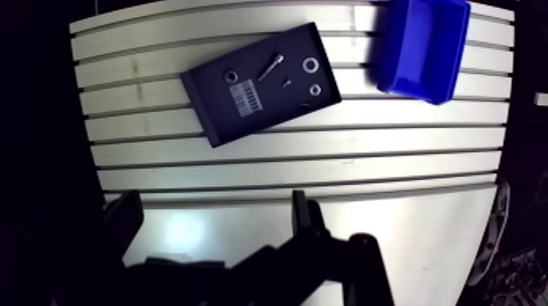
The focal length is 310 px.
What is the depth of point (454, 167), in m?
0.519
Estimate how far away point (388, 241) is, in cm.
56.7
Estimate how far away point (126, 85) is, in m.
0.468
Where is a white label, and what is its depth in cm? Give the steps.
Location: (242, 90)
Edges: (239, 83), (252, 113)
Span in the image = sqrt((252 - 239)**2 + (113 - 83)**2) = 33 px
True span ~ 5.0 cm
Depth = focal length * true span / span in the image = 310 * 5.0 / 33 = 47.0 cm
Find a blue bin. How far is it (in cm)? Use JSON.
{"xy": [426, 24], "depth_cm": 42.3}
